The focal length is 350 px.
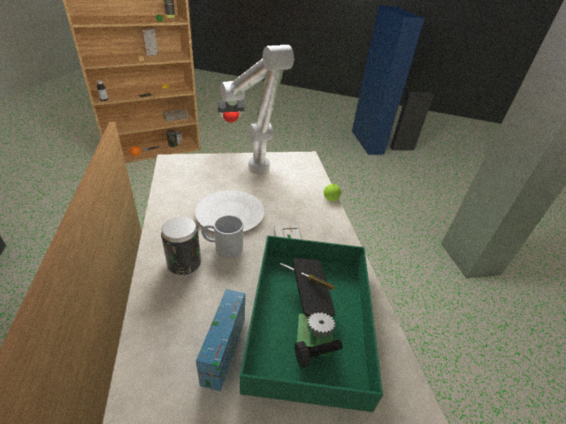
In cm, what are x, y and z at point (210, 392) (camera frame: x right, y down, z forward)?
(-14.0, 35.1, 67.5)

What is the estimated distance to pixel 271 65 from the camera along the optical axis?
96.0 cm

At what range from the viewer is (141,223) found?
2122 millimetres

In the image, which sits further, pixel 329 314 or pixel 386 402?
pixel 329 314

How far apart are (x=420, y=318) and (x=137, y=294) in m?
1.416

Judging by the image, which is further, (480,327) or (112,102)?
(112,102)

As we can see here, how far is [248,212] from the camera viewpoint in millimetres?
1105

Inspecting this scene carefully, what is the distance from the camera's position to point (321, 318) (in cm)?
74.4

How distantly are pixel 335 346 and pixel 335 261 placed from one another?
29.6 cm

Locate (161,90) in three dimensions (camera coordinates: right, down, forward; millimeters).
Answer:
(-892, -892, 2547)

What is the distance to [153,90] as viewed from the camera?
253.6 cm

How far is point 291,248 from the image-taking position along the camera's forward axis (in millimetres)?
942

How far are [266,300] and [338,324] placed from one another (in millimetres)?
179

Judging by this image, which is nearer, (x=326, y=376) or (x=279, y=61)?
(x=326, y=376)

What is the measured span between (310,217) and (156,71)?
81.67 inches

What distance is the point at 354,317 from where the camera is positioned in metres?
0.830

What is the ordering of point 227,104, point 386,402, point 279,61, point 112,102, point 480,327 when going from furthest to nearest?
point 112,102 > point 480,327 > point 227,104 > point 279,61 > point 386,402

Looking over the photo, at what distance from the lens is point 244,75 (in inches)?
43.11

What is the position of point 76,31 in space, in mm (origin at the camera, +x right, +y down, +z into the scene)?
(-1313, -1150, 2209)

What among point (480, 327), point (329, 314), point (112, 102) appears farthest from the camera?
point (112, 102)

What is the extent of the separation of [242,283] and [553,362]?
1614 mm

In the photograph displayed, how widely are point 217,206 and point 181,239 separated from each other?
1.026ft

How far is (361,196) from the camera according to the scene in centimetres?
252.4
